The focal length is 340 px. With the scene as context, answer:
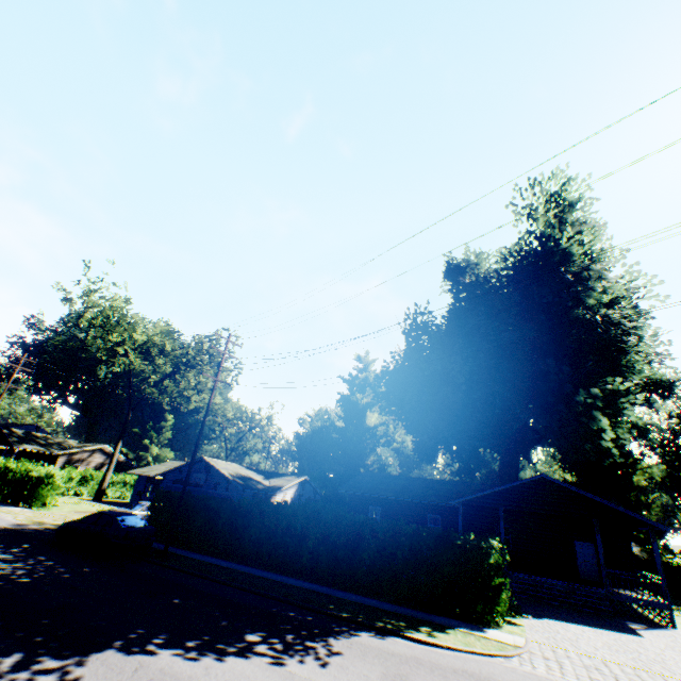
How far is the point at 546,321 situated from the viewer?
26.2 meters

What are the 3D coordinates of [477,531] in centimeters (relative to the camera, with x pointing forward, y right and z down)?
(2586, 1038, 1451)

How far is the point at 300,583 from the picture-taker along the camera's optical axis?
14.7 m

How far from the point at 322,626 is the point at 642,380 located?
146 ft

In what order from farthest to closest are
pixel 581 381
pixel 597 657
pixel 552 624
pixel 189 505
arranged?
pixel 581 381
pixel 189 505
pixel 552 624
pixel 597 657

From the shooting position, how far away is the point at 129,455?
6494 centimetres

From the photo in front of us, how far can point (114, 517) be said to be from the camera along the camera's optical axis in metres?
15.8

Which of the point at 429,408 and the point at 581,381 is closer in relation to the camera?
the point at 581,381

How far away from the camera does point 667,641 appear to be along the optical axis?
1436 cm

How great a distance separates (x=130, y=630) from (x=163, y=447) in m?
72.0

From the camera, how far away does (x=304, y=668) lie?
25.1 ft

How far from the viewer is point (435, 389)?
115 ft

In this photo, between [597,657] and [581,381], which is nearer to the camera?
[597,657]

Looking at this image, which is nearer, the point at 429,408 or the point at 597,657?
the point at 597,657

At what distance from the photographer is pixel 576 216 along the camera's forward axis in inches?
1253

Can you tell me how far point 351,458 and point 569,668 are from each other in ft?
116

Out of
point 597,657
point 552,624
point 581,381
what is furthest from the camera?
point 581,381

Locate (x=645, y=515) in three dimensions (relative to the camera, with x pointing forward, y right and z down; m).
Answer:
(27.73, 24.83, 14.26)

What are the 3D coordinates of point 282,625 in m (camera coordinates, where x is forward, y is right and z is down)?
(10.03, -1.71, 8.39)

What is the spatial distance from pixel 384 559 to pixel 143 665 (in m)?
10.2

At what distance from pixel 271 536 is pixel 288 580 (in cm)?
254

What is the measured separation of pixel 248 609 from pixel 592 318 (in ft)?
99.0

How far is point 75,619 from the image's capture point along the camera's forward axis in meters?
8.44
